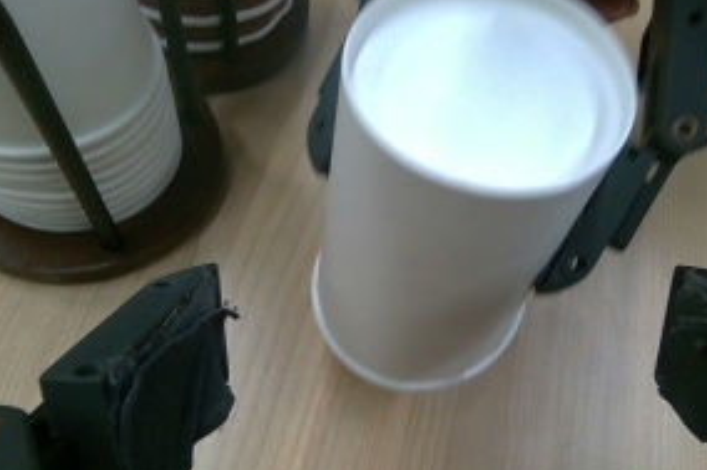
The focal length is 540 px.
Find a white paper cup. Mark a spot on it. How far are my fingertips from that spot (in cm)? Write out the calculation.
Where the fingertips would meet: pixel (434, 321), depth ~ 11.4 cm
White paper cup: pixel (489, 103), depth ~ 10.4 cm
Ahead = object depth - fingertip depth = 10.4 - 11.4 = -1.0 cm
Right of the fingertips ~ 1.0 cm
Down from the fingertips ~ -4.3 cm
Straight-line distance = sqrt(ahead**2 + right**2 + down**2) = sqrt((-1.0)**2 + 1.0**2 + (-4.3)**2) = 4.5 cm
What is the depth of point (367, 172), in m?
0.108
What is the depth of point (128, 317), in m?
0.078
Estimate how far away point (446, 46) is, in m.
0.108
